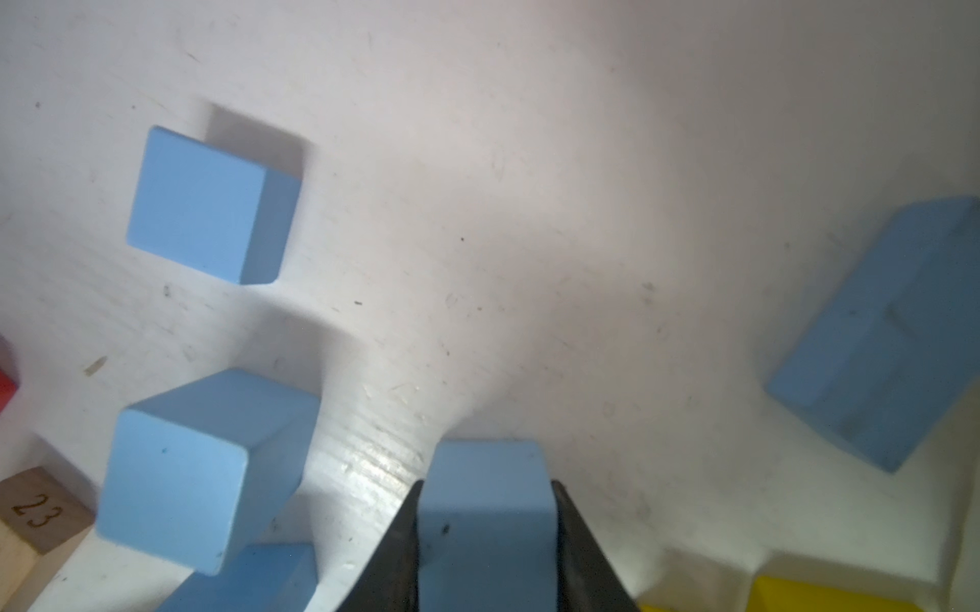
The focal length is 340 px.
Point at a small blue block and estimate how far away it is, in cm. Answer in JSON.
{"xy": [212, 205], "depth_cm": 8.4}
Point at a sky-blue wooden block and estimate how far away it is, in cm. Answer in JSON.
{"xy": [883, 364], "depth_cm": 8.4}
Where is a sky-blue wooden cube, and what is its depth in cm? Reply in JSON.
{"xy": [267, 581], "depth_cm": 9.4}
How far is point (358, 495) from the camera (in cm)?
10.5
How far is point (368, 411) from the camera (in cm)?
10.3
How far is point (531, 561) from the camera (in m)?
0.07
